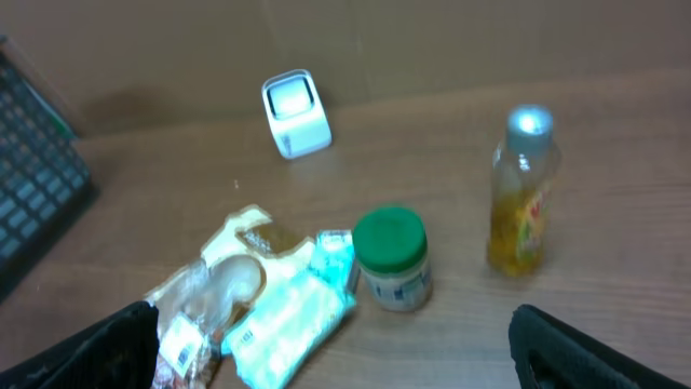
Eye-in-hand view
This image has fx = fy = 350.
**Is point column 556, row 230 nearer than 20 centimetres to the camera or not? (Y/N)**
N

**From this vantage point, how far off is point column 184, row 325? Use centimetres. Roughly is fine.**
36

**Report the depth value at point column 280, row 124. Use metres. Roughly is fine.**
0.55

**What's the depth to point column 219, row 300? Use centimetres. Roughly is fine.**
37

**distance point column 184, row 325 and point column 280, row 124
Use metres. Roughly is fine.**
0.32

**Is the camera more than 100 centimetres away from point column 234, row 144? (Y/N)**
N

